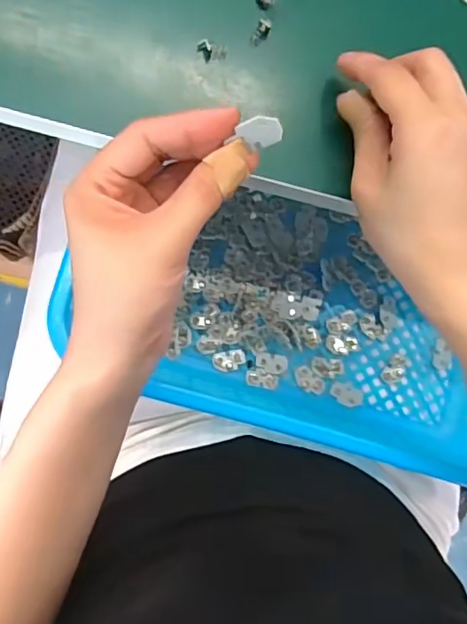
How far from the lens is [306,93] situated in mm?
324

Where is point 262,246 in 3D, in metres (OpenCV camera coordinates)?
(0.024, -0.053, 0.448)

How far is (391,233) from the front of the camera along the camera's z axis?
0.28m

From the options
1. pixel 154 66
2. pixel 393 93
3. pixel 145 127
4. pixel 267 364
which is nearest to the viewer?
pixel 145 127

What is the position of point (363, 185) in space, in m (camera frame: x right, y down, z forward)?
(0.068, -0.066, 0.289)

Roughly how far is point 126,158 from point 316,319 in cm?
24.9

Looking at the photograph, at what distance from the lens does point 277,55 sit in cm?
32.1

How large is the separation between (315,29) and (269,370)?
24.2cm

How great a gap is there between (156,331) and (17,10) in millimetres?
200

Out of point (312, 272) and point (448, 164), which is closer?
point (448, 164)

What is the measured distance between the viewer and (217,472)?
1.196 ft

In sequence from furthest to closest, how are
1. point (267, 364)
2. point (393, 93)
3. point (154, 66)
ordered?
point (267, 364)
point (154, 66)
point (393, 93)

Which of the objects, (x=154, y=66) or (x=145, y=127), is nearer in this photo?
(x=145, y=127)

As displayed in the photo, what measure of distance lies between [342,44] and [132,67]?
12.5cm

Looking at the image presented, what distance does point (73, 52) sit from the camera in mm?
307

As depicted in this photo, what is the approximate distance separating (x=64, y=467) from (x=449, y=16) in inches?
13.65

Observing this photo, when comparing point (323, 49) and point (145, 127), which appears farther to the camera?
point (323, 49)

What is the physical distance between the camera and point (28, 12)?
0.30m

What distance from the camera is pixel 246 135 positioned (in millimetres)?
249

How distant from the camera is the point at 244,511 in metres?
0.34

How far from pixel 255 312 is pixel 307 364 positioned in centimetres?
6.0

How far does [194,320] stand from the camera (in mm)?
439

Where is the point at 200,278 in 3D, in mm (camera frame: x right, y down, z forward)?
(-27, -27, 443)
